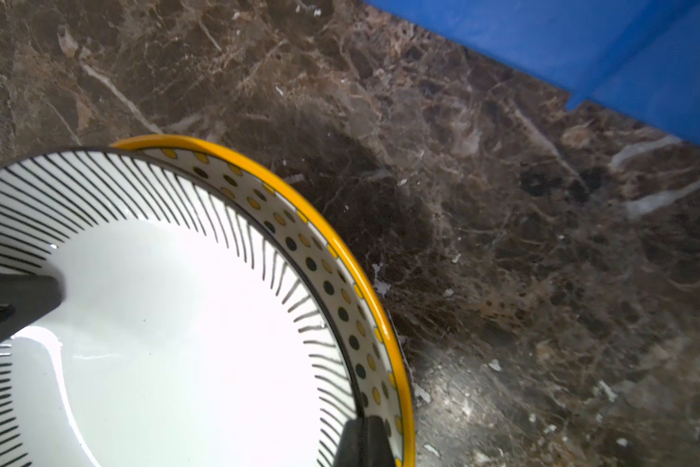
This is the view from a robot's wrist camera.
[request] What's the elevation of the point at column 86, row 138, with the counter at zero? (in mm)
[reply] 0 mm
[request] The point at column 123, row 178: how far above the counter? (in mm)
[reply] 46 mm
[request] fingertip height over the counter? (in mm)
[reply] 44 mm
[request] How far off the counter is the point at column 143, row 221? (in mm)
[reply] 38 mm
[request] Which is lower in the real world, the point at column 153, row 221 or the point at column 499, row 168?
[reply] the point at column 499, row 168
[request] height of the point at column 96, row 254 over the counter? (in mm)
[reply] 38 mm
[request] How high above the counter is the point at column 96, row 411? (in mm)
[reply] 36 mm
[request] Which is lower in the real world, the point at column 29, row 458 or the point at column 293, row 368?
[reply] the point at column 293, row 368
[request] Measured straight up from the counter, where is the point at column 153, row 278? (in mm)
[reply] 34 mm
